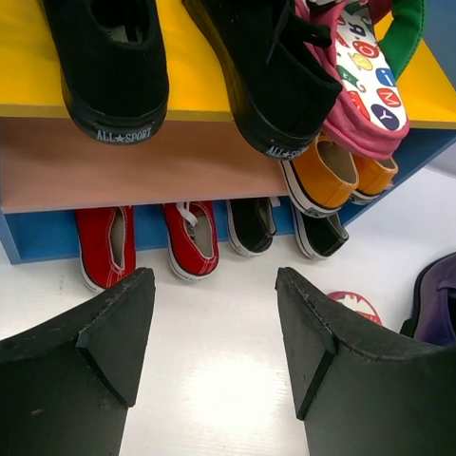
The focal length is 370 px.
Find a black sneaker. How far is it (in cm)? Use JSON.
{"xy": [107, 40], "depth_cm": 18.9}
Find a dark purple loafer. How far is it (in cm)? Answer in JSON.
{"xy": [453, 308], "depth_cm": 57.1}
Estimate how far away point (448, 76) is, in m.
0.44
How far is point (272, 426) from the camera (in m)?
0.47
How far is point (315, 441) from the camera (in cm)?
8.9
